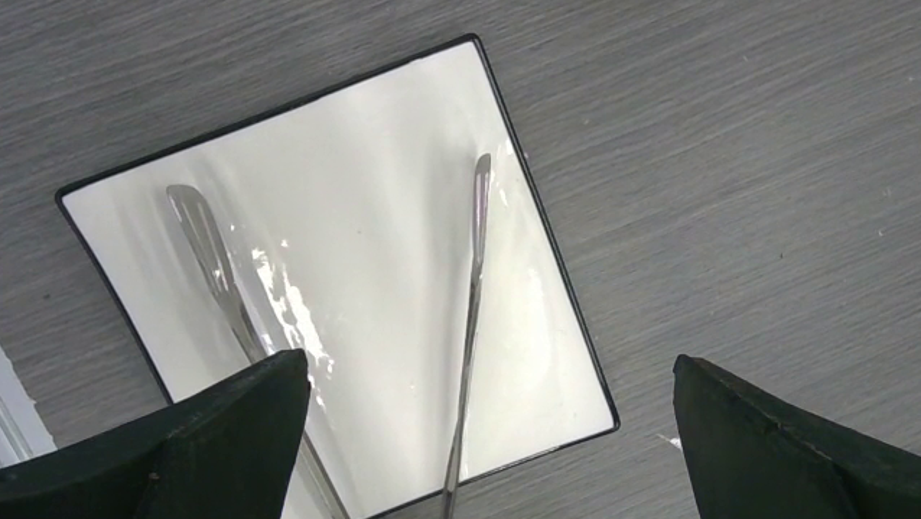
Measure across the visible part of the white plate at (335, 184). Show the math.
Actual span ≈ 21.1 cm
Opposite edges: (158, 374), (545, 231)
Span in pixels = √((545 − 158)² + (374 − 231)²) = 413 px
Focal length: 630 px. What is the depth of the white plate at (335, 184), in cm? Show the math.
Depth = focal length × actual span / span in pixels = 630 × 21.1 / 413 = 32.2 cm
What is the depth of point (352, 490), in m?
0.336
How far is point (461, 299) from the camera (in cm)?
32.7
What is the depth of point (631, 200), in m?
0.341
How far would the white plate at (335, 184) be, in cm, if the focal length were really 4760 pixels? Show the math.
Depth = focal length × actual span / span in pixels = 4760 × 21.1 / 413 = 243.2 cm
